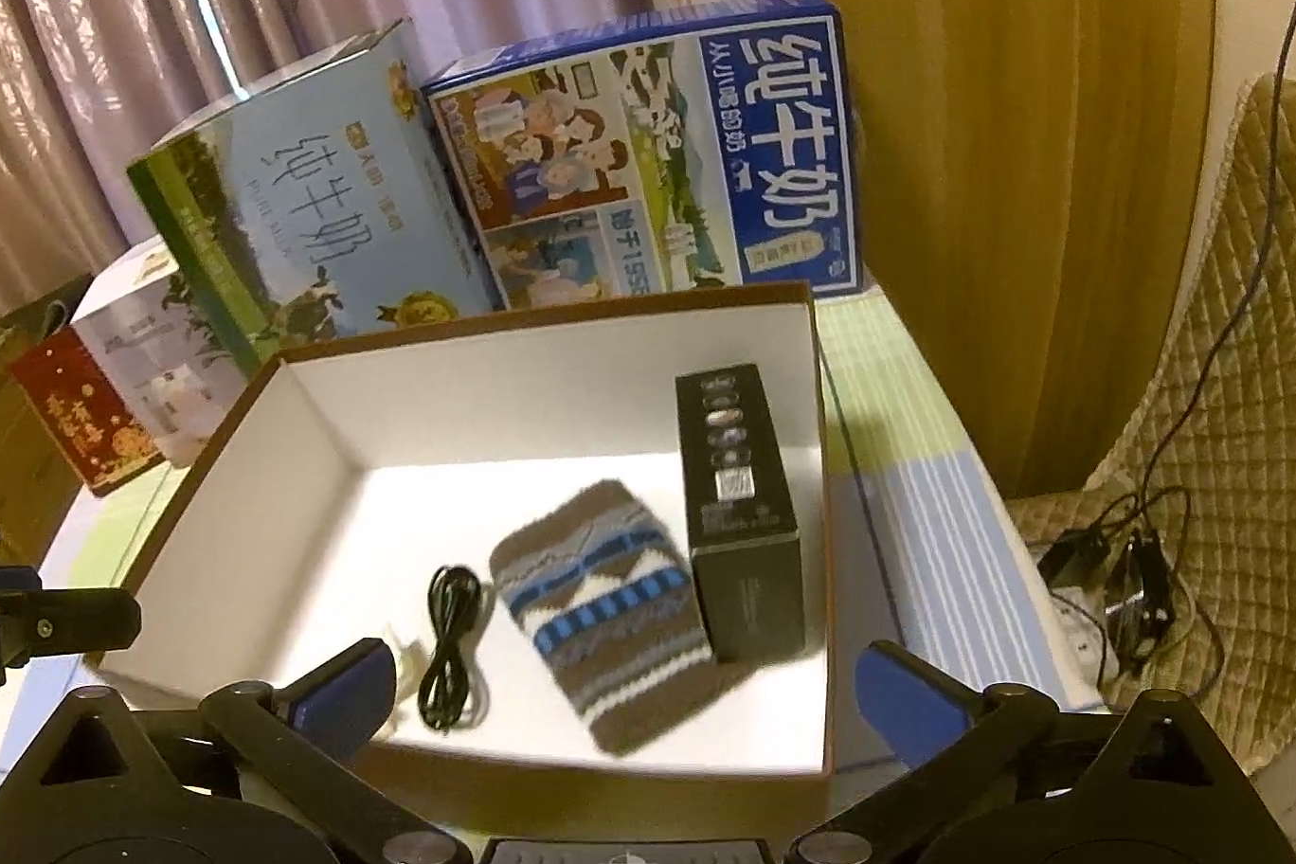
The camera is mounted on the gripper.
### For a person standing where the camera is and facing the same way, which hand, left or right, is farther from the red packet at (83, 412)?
right

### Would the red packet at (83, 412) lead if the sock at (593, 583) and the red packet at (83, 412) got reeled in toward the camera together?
no

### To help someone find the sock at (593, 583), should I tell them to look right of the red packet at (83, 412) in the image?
yes

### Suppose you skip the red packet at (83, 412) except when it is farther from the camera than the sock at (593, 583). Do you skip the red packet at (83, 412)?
no

